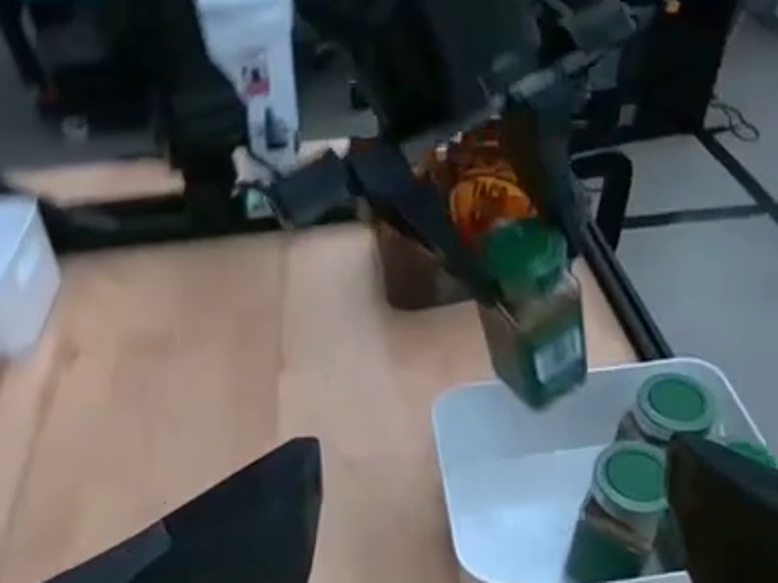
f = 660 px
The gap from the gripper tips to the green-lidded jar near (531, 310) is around 21.1 centimetres.
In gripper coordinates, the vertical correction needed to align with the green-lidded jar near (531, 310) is 3.6 centimetres down.
